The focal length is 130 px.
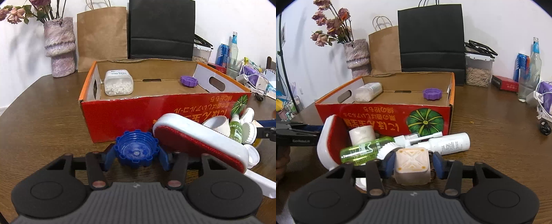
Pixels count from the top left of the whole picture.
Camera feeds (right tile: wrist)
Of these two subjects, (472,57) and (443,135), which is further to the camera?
(472,57)

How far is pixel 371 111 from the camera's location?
211mm

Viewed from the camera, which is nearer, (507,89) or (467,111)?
(467,111)

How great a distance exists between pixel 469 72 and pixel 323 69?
1079 millimetres

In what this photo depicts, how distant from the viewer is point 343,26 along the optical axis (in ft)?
1.388

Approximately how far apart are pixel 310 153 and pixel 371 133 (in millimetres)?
168

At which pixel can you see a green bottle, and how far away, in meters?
(362, 151), 0.172 meters

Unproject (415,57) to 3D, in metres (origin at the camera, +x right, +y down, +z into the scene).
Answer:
(0.004, -0.260, 0.450)

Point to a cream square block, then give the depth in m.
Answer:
(412, 165), 0.124 m

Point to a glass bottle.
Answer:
(531,69)

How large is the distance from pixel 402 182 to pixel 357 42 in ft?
2.146

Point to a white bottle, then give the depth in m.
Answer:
(450, 143), 0.176 m

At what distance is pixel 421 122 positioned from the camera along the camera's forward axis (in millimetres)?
197

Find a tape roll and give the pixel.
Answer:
[362, 136]

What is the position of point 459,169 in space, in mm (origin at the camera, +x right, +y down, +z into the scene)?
(31, 31, 81)

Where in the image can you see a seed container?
[478, 72]

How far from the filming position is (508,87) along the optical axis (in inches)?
14.95

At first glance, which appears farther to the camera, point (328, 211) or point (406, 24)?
point (406, 24)

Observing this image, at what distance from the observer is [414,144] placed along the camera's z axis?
186 millimetres

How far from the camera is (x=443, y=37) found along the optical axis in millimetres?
370

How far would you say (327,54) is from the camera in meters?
0.702

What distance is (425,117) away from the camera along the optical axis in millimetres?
190

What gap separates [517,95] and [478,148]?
1.197ft
